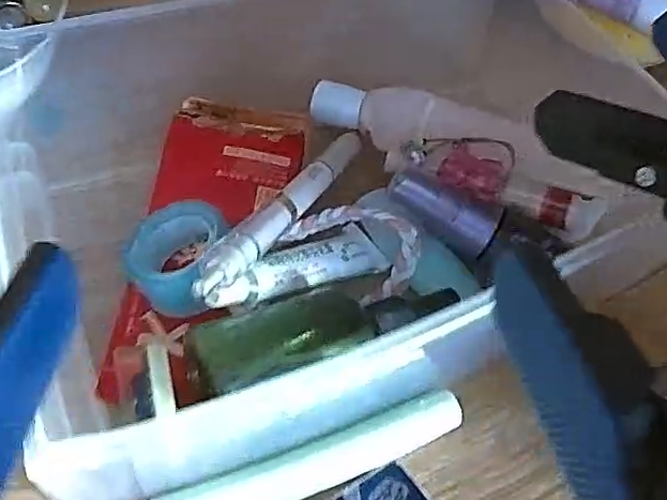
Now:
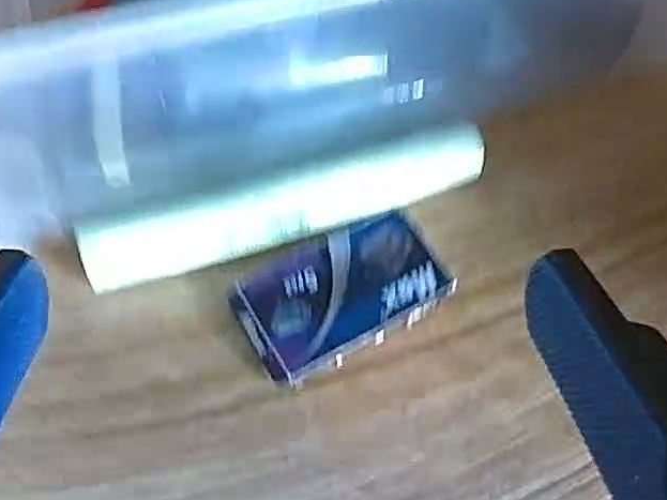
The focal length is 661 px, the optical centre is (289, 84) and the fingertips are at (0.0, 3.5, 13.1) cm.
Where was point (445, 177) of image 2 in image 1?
[432, 432]
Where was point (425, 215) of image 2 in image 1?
[418, 463]
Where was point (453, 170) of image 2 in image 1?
[437, 426]
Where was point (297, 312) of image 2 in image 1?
out of view
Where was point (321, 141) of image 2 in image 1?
[335, 419]
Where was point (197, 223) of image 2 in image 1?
[244, 487]
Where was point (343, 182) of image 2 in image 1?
[353, 445]
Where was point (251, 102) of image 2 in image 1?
[279, 408]
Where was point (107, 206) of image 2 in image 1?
[174, 486]
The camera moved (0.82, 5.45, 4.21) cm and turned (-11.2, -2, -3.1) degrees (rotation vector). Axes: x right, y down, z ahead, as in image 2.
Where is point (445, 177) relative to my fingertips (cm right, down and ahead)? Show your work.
Same point in image 1: (432, 432)
Lens distortion: too large to triangulate
Depth by eye ≈ 16.8 cm
Right of the camera = (x - centre x) · depth / focal length = (445 - 289) · 16.8 / 661 = 4.0 cm
Down from the camera = (y - centre y) · depth / focal length = (177 - 84) · 16.8 / 661 = 2.4 cm
From the fingertips = (right, down, depth) - fingertips = (4.0, 2.4, 16.8) - (0.0, 3.5, 13.1) = (4.0, -1.1, 3.7) cm
Would closing now pinch that exact spot? no
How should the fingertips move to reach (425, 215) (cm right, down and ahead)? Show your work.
Same point in image 1: (418, 463)
Lens distortion: too large to triangulate
Depth by eye ≈ 17.2 cm
Right of the camera = (x - centre x) · depth / focal length = (425 - 289) · 17.2 / 661 = 3.5 cm
Down from the camera = (y - centre y) · depth / focal length = (215 - 84) · 17.2 / 661 = 3.4 cm
From the fingertips = (right, down, depth) - fingertips = (3.5, 3.4, 17.2) - (0.0, 3.5, 13.1) = (3.5, -0.1, 4.1) cm
Would closing now pinch that exact spot? no
